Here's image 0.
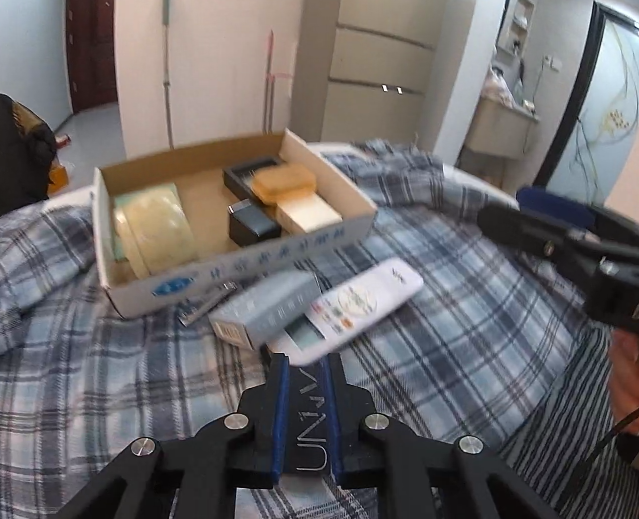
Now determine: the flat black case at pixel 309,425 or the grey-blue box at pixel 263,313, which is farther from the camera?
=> That's the grey-blue box.
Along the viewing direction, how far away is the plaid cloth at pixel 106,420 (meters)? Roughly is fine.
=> Around 0.14 metres.
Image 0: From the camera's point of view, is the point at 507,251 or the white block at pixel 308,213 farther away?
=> Probably the point at 507,251.
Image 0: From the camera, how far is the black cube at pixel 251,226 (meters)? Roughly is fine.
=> Approximately 0.25 metres.
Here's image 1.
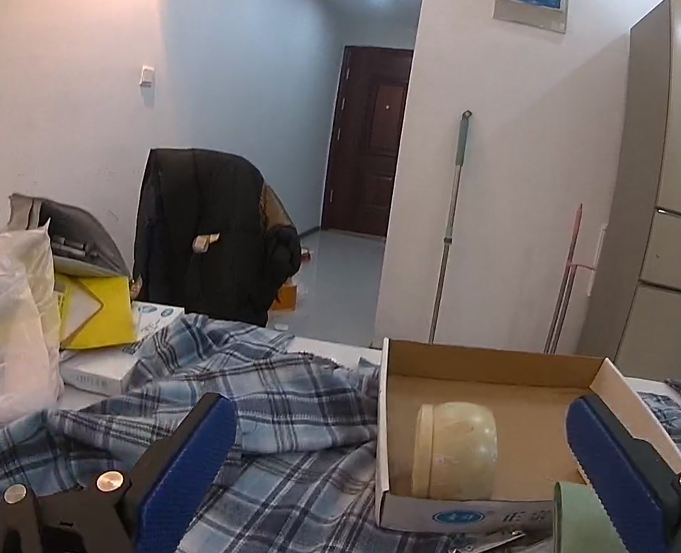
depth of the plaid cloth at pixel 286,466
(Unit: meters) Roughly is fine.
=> About 0.26 metres.
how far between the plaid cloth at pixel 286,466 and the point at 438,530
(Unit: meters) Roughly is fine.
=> It comes to 0.11 metres.
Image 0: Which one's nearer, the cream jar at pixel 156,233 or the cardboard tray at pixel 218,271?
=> Going with the cream jar.
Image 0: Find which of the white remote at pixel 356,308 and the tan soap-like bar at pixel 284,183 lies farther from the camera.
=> It's the tan soap-like bar.
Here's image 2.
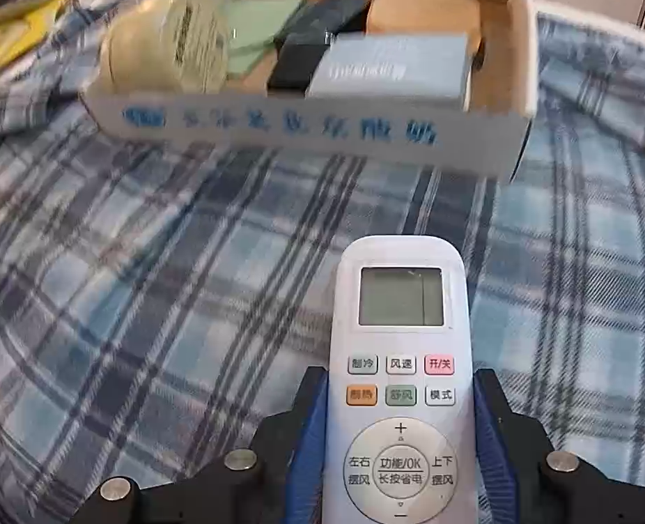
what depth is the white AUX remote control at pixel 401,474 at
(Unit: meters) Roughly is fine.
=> Roughly 0.10 metres from the viewpoint.
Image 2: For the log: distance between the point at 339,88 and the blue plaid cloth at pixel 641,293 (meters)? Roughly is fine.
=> Looks like 0.15 metres.
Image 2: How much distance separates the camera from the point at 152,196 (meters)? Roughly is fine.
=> 0.20 metres.
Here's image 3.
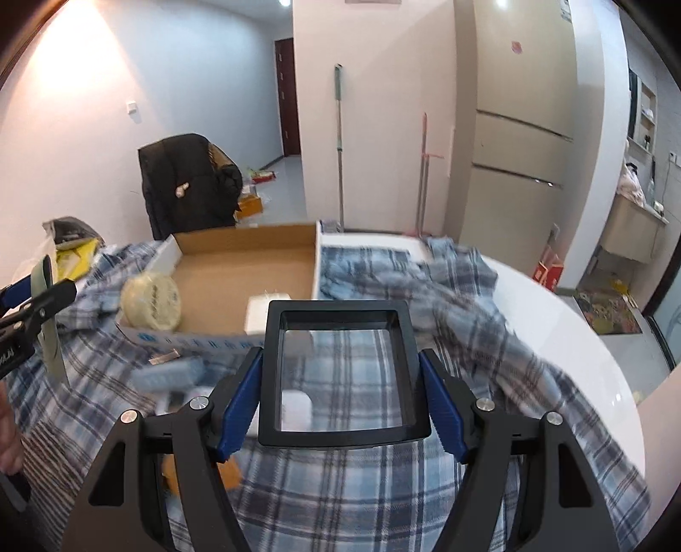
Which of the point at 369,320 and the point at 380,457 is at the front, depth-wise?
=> The point at 369,320, it seems.
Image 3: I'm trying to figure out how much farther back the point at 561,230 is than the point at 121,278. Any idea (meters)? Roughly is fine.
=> By about 0.78 metres.
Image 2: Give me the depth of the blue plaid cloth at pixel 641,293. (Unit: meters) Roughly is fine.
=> Roughly 0.13 metres.
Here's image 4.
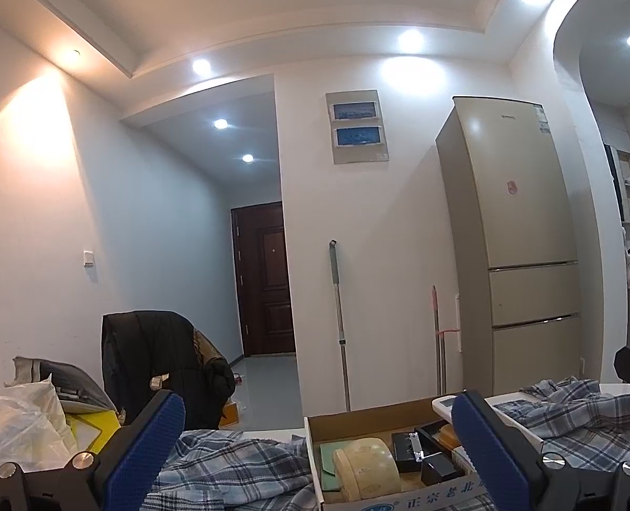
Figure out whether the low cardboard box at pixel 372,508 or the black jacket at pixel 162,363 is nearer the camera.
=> The low cardboard box is nearer the lens.
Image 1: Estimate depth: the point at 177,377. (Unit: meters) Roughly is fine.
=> About 0.32 metres.
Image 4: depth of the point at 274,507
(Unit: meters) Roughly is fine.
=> About 0.25 metres.
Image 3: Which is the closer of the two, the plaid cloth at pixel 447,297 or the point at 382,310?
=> Going with the point at 382,310.
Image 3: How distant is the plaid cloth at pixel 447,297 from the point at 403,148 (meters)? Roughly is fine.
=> My estimate is 1.42 metres.
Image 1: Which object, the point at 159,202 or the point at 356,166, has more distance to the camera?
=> I'd go with the point at 356,166.
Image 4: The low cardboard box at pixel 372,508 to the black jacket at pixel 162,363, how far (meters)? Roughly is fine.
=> 1.35 metres
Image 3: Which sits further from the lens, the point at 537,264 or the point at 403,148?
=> The point at 403,148 sits farther back.
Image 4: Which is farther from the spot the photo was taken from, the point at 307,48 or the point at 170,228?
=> It would be the point at 170,228.
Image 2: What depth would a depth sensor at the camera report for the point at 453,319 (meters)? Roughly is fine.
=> Close to 0.12 metres.
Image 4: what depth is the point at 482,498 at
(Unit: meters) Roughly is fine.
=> Roughly 0.21 metres.
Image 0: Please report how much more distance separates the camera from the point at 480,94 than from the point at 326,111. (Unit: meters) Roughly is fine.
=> That's about 0.24 metres.
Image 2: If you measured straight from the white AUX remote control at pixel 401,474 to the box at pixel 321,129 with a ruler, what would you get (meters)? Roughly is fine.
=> 0.14 metres or so.
